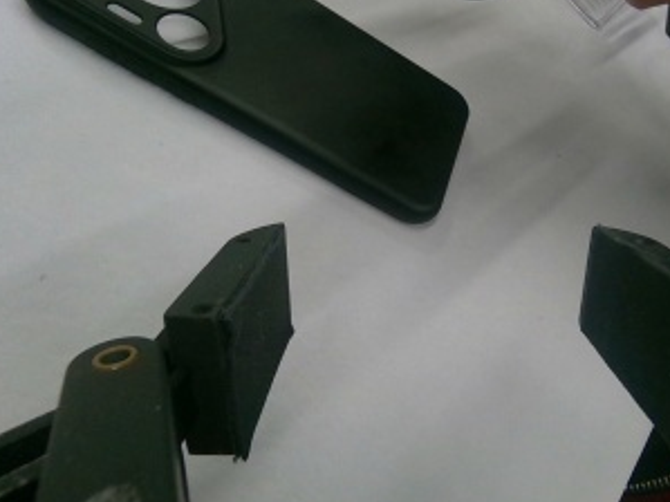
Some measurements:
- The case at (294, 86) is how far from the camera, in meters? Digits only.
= 0.190
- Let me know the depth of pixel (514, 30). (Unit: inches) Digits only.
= 10.9
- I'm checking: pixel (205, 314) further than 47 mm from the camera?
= yes
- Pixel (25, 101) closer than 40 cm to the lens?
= yes
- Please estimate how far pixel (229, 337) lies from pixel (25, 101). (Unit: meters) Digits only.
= 0.136
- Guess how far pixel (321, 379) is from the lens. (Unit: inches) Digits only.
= 6.3
